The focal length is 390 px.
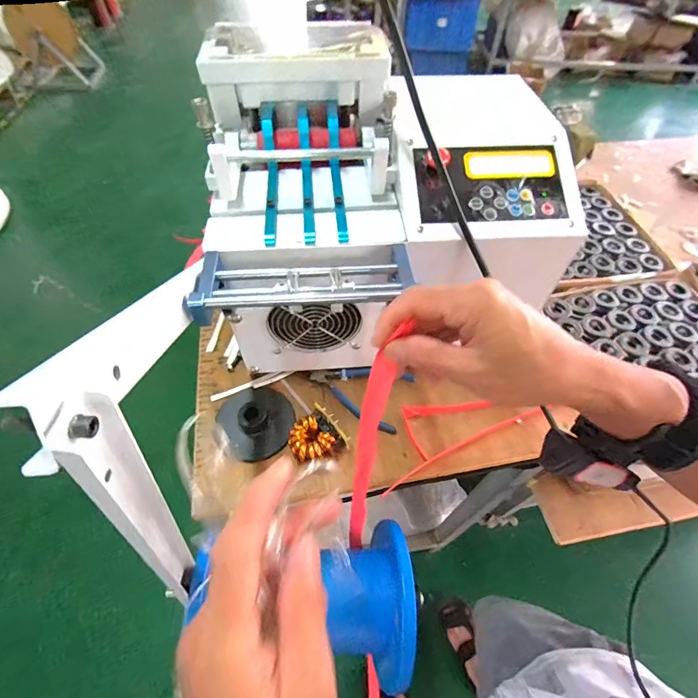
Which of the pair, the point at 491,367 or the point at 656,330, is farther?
the point at 656,330

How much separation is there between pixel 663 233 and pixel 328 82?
128.5cm

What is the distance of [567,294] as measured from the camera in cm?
70.1

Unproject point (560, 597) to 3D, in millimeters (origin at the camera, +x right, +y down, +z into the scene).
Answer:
(632, 743, 1158)

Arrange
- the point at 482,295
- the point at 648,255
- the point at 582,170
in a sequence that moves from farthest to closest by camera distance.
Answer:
the point at 582,170, the point at 648,255, the point at 482,295

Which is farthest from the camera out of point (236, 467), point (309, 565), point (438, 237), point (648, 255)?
point (648, 255)

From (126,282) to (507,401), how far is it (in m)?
1.982

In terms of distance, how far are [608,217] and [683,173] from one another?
0.876 m

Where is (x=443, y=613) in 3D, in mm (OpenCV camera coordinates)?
(284, 794, 1162)

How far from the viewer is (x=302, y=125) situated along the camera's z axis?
41.7 cm

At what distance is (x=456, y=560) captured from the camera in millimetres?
1262

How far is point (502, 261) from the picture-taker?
1.432 feet

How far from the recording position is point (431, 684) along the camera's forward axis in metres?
1.045

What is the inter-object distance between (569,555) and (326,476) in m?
1.098

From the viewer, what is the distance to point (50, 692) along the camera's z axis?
1.116 metres

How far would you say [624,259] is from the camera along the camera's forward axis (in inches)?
30.92

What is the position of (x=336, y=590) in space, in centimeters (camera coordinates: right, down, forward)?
(-1.4, 26.8, 42.9)

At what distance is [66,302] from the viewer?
1831 mm

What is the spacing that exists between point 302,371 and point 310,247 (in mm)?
226

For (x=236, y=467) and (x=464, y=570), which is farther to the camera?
(x=464, y=570)

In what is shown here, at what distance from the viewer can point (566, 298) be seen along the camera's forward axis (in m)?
0.697

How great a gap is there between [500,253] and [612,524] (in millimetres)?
506

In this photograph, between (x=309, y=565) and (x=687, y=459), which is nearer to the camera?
(x=309, y=565)
